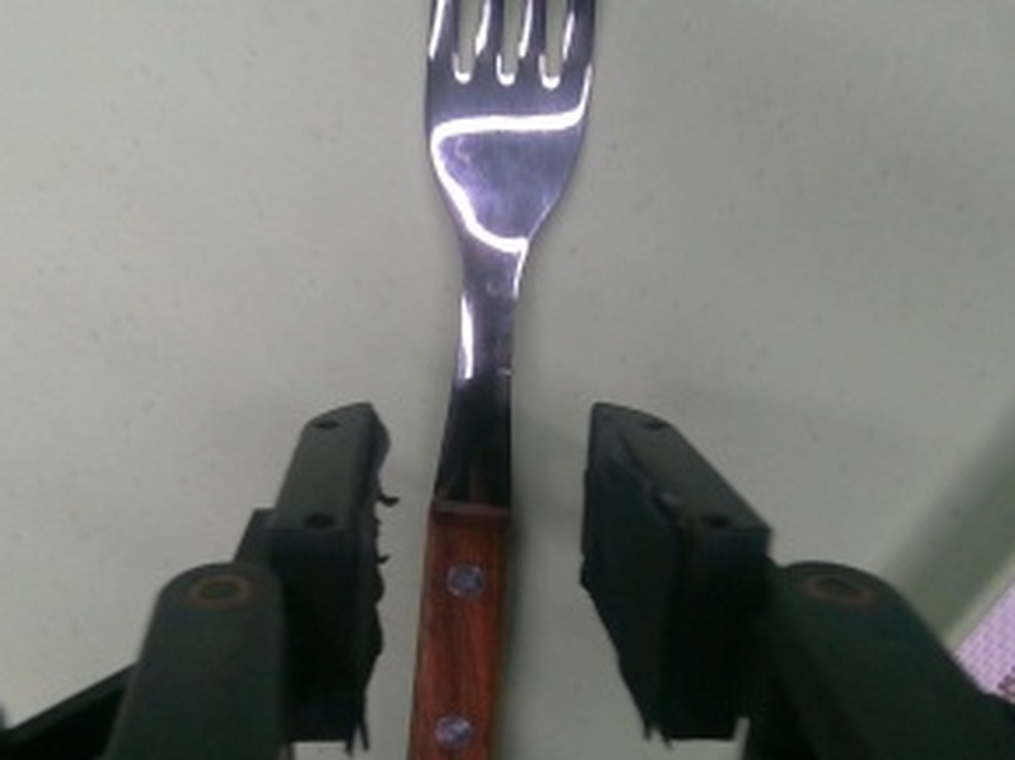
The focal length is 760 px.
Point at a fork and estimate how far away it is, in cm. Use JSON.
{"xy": [505, 113], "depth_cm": 11.7}
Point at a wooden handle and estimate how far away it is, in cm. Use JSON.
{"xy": [456, 695], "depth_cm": 12.9}
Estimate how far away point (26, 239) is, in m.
0.130
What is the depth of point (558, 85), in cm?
11.5
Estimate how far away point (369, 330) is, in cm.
12.7
